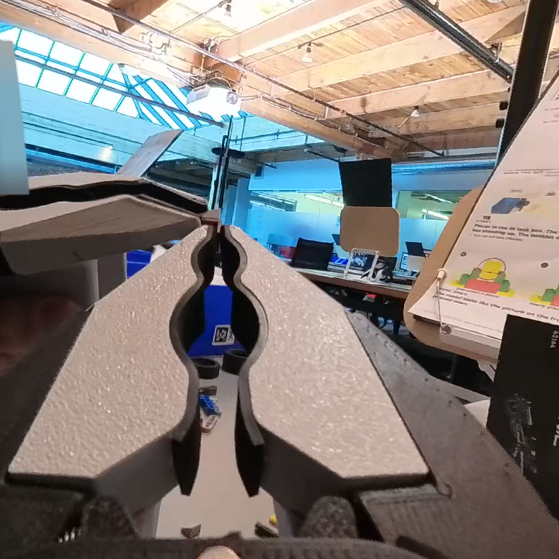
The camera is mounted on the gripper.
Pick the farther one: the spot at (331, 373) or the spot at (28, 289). the spot at (28, 289)
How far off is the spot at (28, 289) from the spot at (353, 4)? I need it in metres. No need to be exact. 4.82 metres
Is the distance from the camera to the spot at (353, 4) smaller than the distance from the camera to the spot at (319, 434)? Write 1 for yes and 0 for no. 0
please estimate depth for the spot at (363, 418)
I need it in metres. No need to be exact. 0.08 metres
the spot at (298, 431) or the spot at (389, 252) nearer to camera the spot at (298, 431)
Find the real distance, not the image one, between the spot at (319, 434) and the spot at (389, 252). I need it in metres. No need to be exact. 2.20 metres
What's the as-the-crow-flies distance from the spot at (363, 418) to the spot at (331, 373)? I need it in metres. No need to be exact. 0.01 metres
